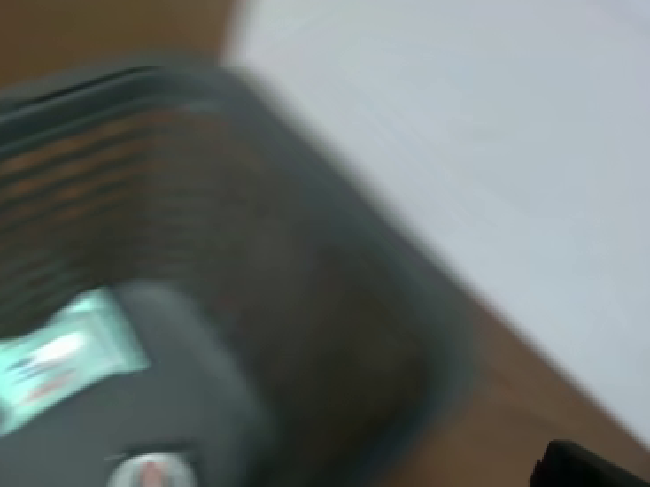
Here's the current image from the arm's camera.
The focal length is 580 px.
How far into the scene is point x=448, y=301, counting from the camera?
around 13.9 inches

Point x=456, y=245 or point x=594, y=177: which one is nearer the camera?
point x=594, y=177

If I'm looking through this camera, how far away is point x=156, y=94?
around 15.7 inches

Determine whether point x=20, y=330 is located at a distance greater than 30 inches from the camera. Answer yes or no.
no

ok so point x=4, y=142 and point x=629, y=68, which one is further away from the camera in this shot
point x=629, y=68

